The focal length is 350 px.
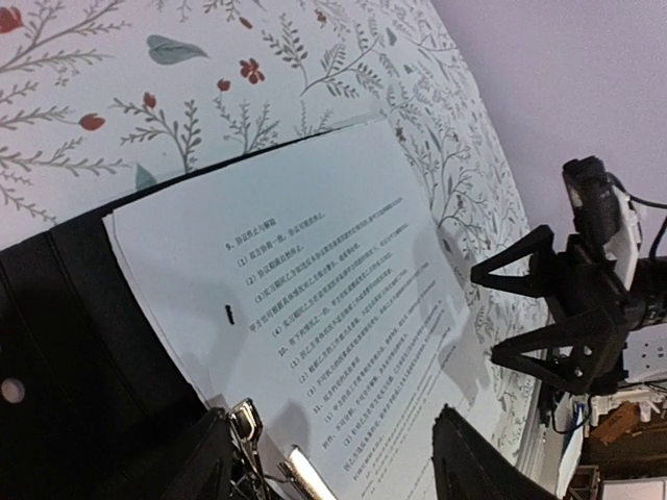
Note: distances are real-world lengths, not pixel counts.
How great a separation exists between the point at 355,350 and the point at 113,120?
158mm

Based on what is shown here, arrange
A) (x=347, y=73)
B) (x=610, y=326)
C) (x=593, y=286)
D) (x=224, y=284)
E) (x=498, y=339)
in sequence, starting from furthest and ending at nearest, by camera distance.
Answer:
(x=498, y=339) → (x=347, y=73) → (x=593, y=286) → (x=610, y=326) → (x=224, y=284)

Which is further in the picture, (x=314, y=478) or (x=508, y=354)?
(x=508, y=354)

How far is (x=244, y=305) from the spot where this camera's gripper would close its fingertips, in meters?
0.07

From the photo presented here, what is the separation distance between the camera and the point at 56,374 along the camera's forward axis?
0.08m

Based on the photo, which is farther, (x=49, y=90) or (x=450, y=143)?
(x=450, y=143)

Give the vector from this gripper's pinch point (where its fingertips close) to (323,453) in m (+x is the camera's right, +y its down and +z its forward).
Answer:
(-0.004, 0.047, 0.057)

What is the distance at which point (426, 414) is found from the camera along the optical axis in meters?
0.22

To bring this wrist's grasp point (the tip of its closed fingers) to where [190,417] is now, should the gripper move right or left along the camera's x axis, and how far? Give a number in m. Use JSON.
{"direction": "left", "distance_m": 0.051}

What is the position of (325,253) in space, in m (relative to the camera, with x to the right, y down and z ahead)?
(-0.003, 0.004, 0.182)

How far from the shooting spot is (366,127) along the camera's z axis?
239 millimetres

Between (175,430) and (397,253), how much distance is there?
17.0 cm

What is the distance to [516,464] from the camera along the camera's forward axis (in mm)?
348

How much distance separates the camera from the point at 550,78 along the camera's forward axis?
50.2 centimetres

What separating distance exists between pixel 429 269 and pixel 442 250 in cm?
3.3

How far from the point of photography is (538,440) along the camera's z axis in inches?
17.09

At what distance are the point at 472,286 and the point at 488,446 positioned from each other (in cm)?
26.6

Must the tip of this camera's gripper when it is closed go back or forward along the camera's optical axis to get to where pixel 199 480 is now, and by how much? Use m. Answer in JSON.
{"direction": "back", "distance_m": 0.025}

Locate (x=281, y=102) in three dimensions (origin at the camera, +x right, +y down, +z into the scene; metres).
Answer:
(-0.027, -0.078, 0.183)

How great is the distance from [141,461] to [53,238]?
0.08 m

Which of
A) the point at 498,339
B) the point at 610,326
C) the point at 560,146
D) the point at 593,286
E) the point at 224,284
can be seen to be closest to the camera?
the point at 224,284

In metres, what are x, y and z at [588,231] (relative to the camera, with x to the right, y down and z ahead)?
(0.170, -0.009, 0.193)

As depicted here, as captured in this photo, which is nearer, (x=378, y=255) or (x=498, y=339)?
(x=378, y=255)

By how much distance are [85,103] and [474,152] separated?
0.42 m

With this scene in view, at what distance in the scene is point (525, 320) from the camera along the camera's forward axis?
0.45m

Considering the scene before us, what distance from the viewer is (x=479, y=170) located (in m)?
0.42

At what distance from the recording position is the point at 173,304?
0.12 meters
